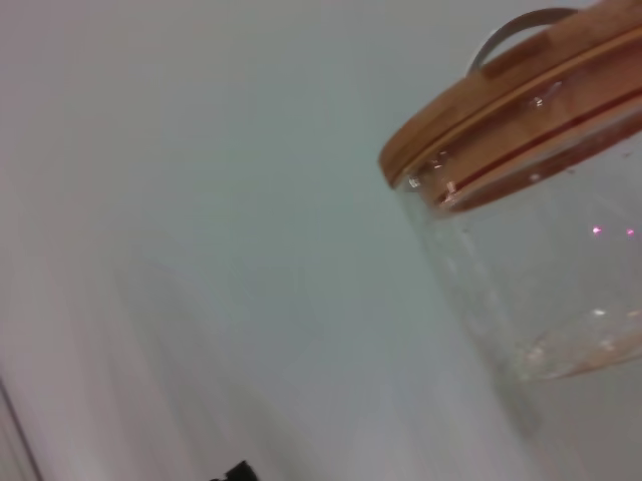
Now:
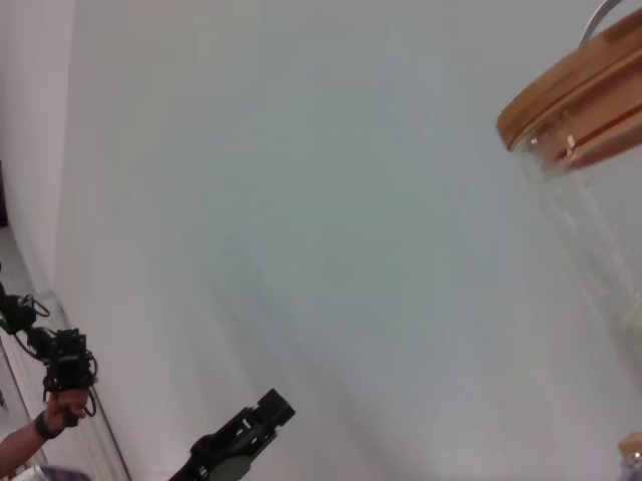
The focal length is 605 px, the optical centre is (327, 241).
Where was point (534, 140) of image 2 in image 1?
[413, 182]
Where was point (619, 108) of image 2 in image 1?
[497, 152]
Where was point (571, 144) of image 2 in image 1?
[450, 189]
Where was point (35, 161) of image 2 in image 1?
out of view
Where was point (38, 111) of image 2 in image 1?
out of view
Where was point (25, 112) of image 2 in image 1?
out of view
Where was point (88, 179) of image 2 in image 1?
out of view
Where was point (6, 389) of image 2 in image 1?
out of view
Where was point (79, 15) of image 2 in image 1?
out of view
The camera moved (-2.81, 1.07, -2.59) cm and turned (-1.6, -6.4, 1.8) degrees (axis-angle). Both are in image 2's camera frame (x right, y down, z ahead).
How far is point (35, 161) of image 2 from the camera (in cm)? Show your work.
Same point in image 1: out of view, so can't triangulate
Depth by eye ≈ 198.4 cm
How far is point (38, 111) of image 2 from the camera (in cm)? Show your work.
Same point in image 1: out of view, so can't triangulate
Depth by eye ≈ 176.6 cm
